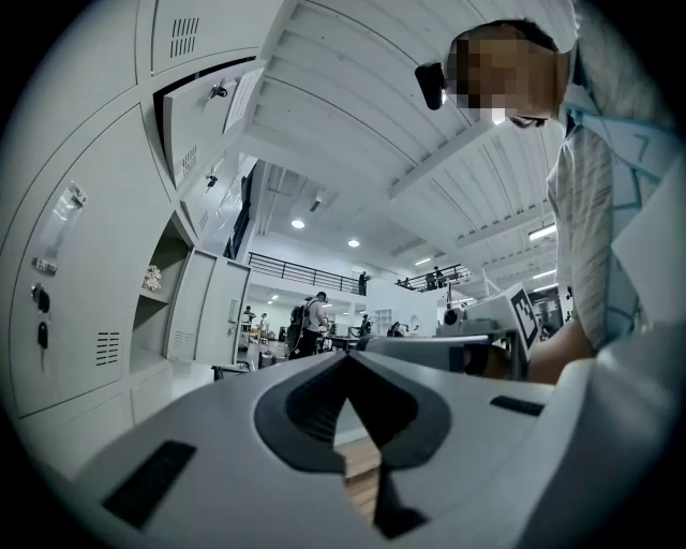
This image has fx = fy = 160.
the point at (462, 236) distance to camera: 2.6 metres
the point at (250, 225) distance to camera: 4.4 metres
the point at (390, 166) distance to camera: 1.6 metres
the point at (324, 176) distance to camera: 1.5 metres
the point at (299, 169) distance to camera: 1.4 metres
